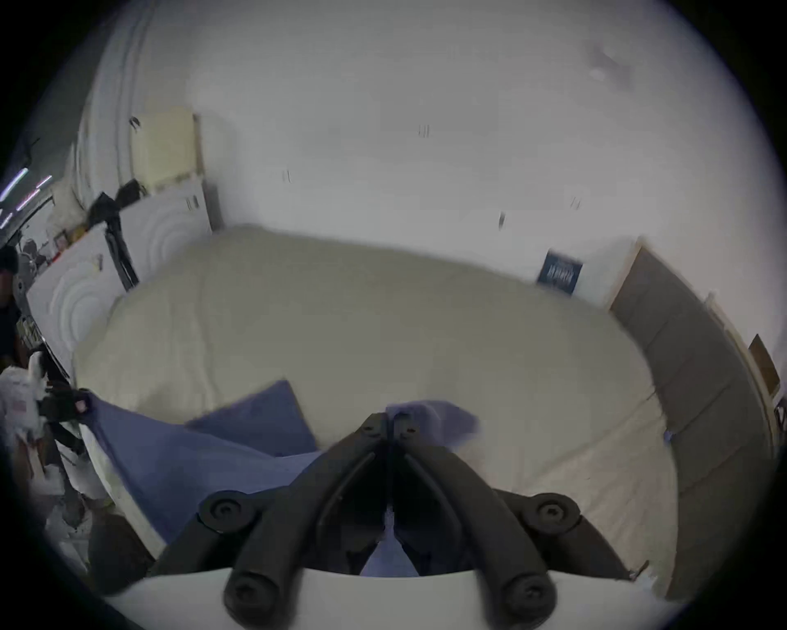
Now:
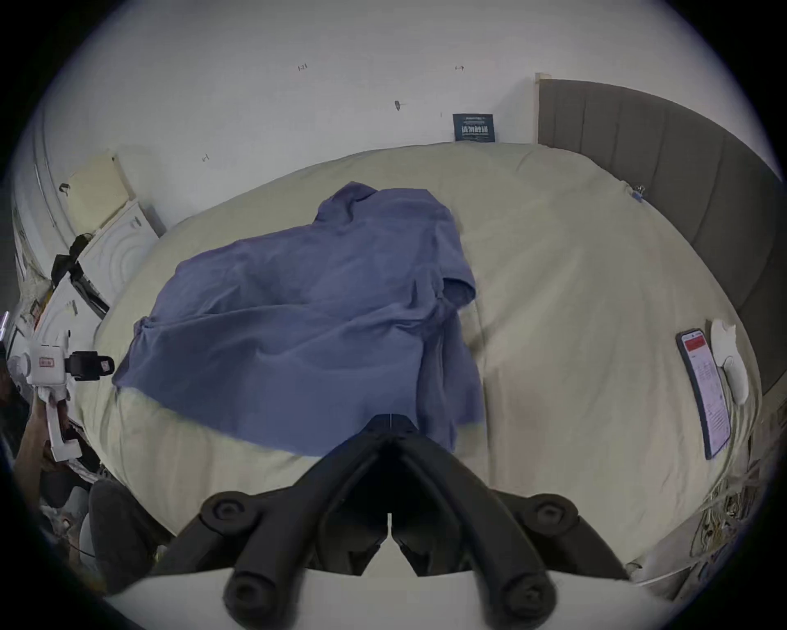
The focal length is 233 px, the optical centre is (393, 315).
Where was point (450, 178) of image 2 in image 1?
[531, 387]
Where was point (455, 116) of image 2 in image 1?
[549, 253]
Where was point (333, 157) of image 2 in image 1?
[416, 246]
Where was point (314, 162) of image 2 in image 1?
[395, 241]
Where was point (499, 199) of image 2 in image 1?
[560, 445]
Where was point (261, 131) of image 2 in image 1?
[354, 181]
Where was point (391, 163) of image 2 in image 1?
[478, 314]
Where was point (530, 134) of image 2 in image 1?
[605, 293]
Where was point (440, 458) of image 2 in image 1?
on the gripper
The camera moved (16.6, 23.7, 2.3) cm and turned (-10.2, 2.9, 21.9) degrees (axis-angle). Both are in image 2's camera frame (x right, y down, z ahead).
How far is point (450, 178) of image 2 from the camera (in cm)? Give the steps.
Same point in image 1: (531, 387)
Lens distortion: too large to triangulate
Depth ≈ 40.9 cm
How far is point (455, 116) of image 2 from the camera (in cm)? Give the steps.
Same point in image 1: (549, 253)
Lens distortion: too large to triangulate
Depth ≈ 70.3 cm
